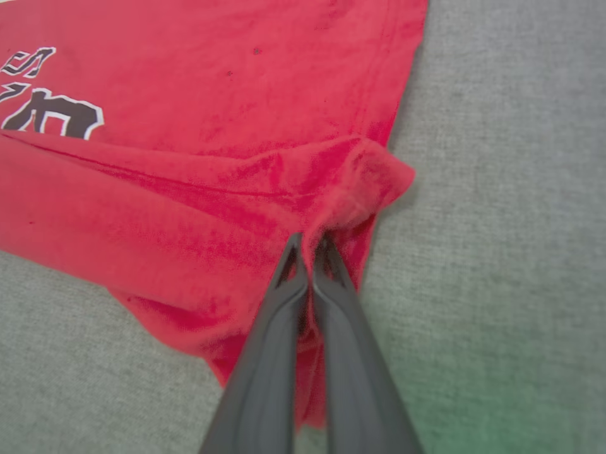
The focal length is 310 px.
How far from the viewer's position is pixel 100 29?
7.51 inches

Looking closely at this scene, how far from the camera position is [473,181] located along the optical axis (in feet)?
0.332

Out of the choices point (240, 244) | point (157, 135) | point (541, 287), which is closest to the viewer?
point (541, 287)

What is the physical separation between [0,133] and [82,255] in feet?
0.367

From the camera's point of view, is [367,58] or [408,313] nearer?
[408,313]

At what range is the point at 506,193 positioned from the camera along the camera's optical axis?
98 mm

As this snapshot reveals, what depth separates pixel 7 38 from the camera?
236 mm

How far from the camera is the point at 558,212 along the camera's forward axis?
3.63 inches

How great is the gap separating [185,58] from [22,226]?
113 millimetres

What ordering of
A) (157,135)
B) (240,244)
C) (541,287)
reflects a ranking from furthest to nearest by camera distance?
1. (157,135)
2. (240,244)
3. (541,287)

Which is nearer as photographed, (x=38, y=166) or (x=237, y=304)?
(x=237, y=304)

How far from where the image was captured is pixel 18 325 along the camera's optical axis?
129 millimetres

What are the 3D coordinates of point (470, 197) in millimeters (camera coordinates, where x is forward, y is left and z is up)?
(100, -55, 10)

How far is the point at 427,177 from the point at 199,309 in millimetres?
91

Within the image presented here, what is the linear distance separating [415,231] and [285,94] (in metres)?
0.080

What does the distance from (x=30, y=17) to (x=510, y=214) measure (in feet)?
1.178

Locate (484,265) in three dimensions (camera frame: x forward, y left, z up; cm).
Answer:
(9.2, -5.5, -1.2)

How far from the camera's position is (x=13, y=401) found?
0.390 feet

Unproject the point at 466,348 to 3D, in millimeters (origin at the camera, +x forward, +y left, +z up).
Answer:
(87, -47, -35)

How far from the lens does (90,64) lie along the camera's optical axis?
0.178 metres

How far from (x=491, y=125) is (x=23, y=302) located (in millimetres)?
204

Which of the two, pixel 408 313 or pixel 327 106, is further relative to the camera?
pixel 327 106

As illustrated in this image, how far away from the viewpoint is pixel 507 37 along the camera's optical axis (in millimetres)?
120
